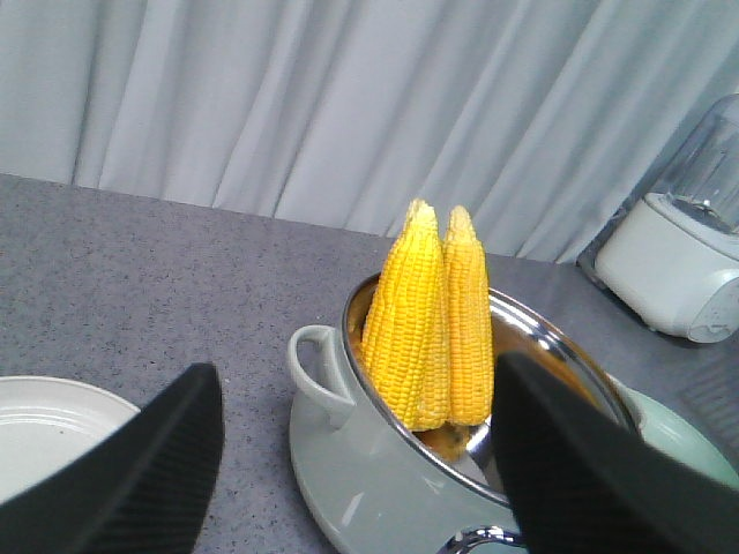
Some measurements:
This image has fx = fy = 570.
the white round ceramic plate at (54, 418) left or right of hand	Left
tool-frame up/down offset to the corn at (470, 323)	Down: 15.4 cm
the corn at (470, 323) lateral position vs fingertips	Right: 9.8 cm
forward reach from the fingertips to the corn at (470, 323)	31.2 cm
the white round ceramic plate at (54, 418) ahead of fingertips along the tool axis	22.1 cm
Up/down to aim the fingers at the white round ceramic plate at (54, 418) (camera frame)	Down
